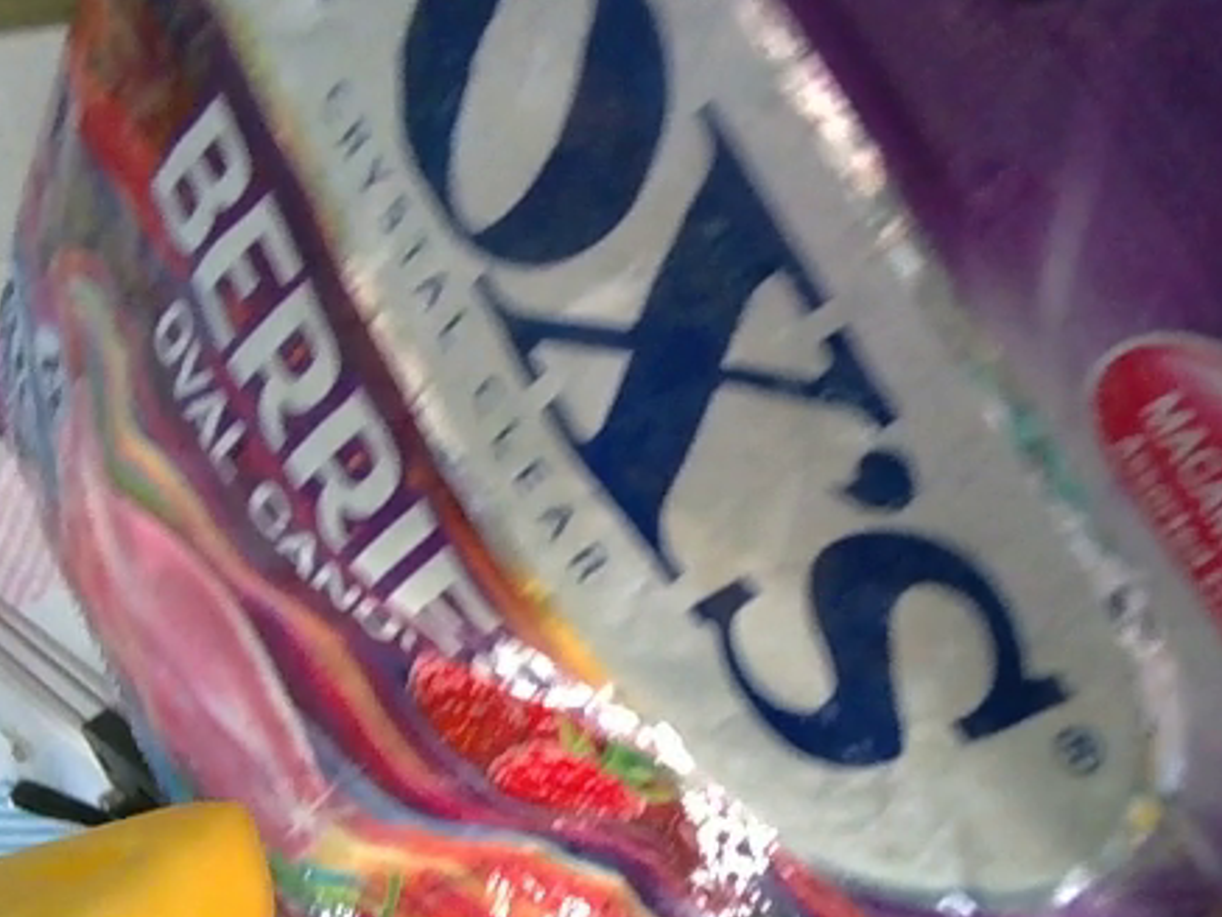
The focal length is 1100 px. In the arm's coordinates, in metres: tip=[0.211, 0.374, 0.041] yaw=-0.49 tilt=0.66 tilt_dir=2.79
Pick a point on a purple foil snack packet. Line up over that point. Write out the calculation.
Purple foil snack packet: pixel (764, 395)
Spot straight below the gripper: (779, 857)
Offset right in the picture ≈ 0.004 m
Offset up in the picture ≈ 0.048 m
Picture right, in the arm's axes = (cos(yaw), sin(yaw)) = (cos(-0.49), sin(-0.49)) = (0.882, -0.471)
Picture up, in the arm's axes = (-sin(yaw), cos(yaw)) = (0.471, 0.882)
Move = offset right * picture right + offset up * picture up = 0.004 * (0.882, -0.471) + 0.048 * (0.471, 0.882) = (0.026, 0.040) m
New position = tip + move = (0.211, 0.374) + (0.026, 0.040) = (0.237, 0.414) m
Distance to move = sqrt(0.026^2 + 0.040^2) = 0.048 m
Lined up before the move (within 0.02 m)? 0.048 >= 0.02, so no
